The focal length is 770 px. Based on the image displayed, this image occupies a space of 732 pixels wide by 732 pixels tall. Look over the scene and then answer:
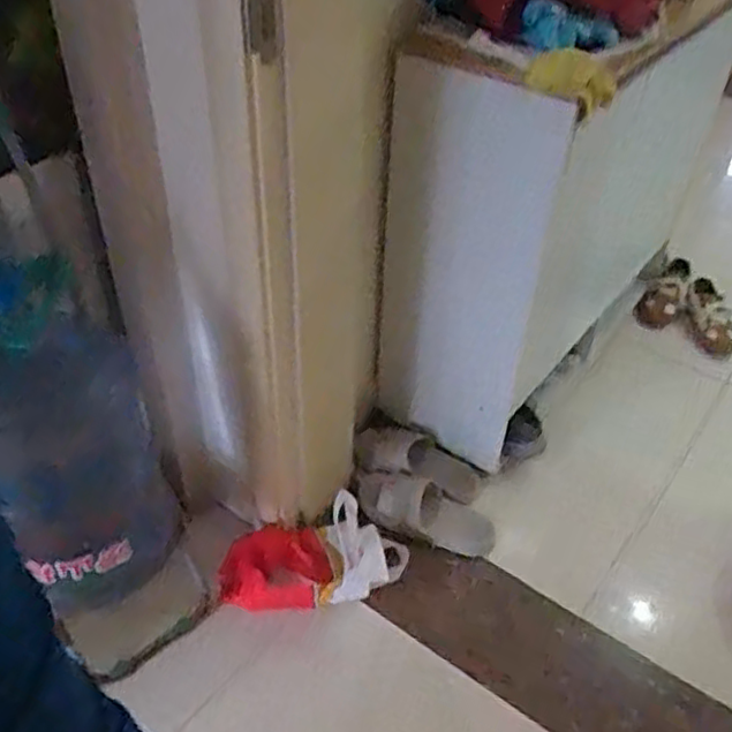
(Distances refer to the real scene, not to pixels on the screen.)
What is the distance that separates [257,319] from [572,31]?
0.617 meters

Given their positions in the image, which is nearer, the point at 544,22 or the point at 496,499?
the point at 544,22

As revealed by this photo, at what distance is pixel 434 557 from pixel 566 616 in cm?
26.4

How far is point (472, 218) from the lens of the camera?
1437 mm

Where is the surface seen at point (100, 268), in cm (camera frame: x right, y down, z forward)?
(-39.5, -14.5, 115.7)

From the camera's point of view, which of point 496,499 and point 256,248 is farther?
point 496,499

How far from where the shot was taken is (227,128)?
0.956 m

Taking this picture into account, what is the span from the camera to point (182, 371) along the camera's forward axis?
4.420 feet

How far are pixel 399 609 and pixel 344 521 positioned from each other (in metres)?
0.186

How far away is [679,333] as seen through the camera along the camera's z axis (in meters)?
2.101

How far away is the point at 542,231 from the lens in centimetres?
136.1

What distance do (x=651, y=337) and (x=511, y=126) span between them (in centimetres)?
99.6

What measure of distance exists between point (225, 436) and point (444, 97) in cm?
67.9

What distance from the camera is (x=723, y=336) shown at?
6.809ft

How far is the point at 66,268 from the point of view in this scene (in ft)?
3.675

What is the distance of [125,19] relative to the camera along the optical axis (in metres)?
0.933

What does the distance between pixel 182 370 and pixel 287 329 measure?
29.1cm

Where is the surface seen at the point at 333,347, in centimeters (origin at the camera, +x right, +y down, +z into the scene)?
(-6.5, -3.6, 154.0)

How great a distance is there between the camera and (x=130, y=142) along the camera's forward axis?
1.041 meters

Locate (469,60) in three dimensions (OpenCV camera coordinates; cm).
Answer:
(15.8, -46.4, 119.1)

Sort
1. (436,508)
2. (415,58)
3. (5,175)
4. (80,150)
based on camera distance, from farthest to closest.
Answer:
(436,508)
(415,58)
(80,150)
(5,175)

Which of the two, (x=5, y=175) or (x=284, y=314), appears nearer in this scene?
(x=5, y=175)

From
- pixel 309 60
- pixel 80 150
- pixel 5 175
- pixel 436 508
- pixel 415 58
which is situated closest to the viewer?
pixel 5 175
